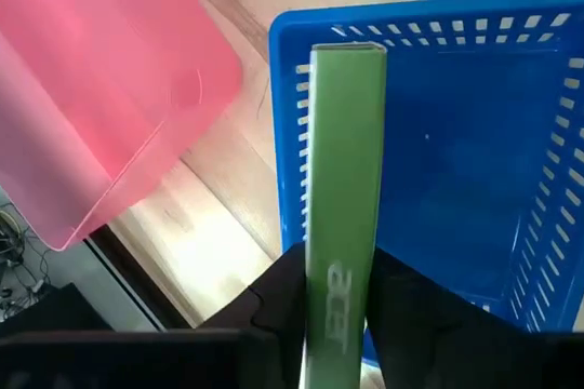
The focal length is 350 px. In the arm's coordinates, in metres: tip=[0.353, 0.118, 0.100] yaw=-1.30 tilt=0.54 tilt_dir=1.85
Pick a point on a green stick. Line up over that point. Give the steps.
Green stick: pixel (345, 185)
Going straight down, the gripper lands at: (411, 182)
Error right in the image ~ 0.012 m (measured parallel to the ground, though from here the point appears left of the landing spot)
Error up in the image ~ 0.032 m
Image right, in the arm's axes = (cos(yaw), sin(yaw)) = (cos(-1.30), sin(-1.30)) = (0.267, -0.964)
Image up, in the arm's axes = (-sin(yaw), cos(yaw)) = (0.964, 0.267)
Move = error right * image right + error up * image up = 0.012 * (0.267, -0.964) + 0.032 * (0.964, 0.267) = (0.034, -0.003) m
Target = tip + move = (0.353, 0.118) + (0.034, -0.003) = (0.387, 0.115) m
Distance to move = sqrt(0.034**2 + (-0.003)**2) = 0.034 m
Lined up to begin with (within 0.02 m)? 0.034 >= 0.02, so no
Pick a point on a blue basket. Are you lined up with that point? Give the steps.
Blue basket: pixel (462, 205)
Going straight down, the gripper lands at: (411, 182)
Error right in the image ~ 0.025 m
Error up in the image ~ -0.009 m
Image right, in the arm's axes = (cos(yaw), sin(yaw)) = (cos(-1.30), sin(-1.30)) = (0.267, -0.964)
Image up, in the arm's axes = (-sin(yaw), cos(yaw)) = (0.964, 0.267)
Move = error right * image right + error up * image up = 0.025 * (0.267, -0.964) + (-0.009) * (0.964, 0.267) = (-0.002, -0.027) m
Target = tip + move = (0.353, 0.118) + (-0.002, -0.027) = (0.351, 0.091) m
Distance to move = sqrt((-0.002)**2 + (-0.027)**2) = 0.027 m
Lined up (within 0.02 m)? 0.027 >= 0.02, so no
